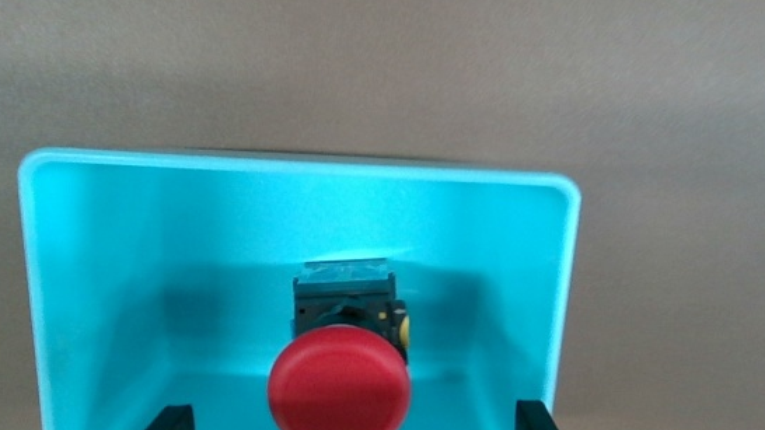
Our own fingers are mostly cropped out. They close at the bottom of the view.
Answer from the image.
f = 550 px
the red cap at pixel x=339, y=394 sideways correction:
0.4 centimetres left
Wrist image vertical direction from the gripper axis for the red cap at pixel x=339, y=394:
up
